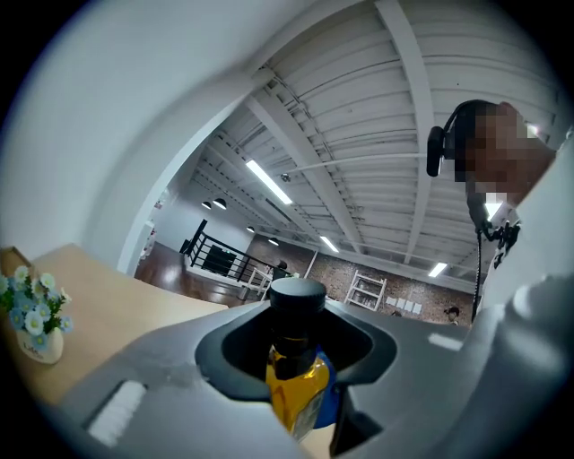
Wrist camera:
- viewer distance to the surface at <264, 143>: 2.31 m
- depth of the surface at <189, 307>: 0.57 m
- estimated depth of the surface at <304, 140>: 1.80 m
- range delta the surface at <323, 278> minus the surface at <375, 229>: 1.80 m
